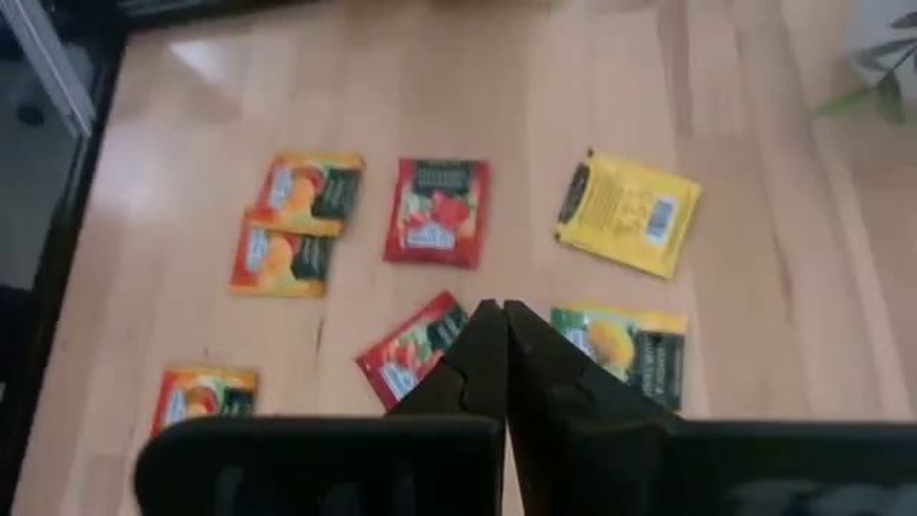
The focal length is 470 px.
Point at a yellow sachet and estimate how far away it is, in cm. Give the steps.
Location: (632, 201)
Edge pixels: (568, 192), (684, 230)
Size in pixels = √((684 - 568)² + (230 - 192)²) = 122 px
Physical size ≈ 7.3 cm
Depth = focal length × physical size / size in pixels = 470 × 7.3 / 122 = 28.1 cm
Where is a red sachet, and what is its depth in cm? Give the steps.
Location: (440, 191)
Edge pixels: (433, 262), (441, 160)
Size in pixels = √((441 - 433)² + (262 - 160)²) = 102 px
Physical size ≈ 7.3 cm
Depth = focal length × physical size / size in pixels = 470 × 7.3 / 102 = 33.6 cm
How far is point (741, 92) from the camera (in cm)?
29.7
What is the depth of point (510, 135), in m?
0.33
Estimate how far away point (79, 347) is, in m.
0.36
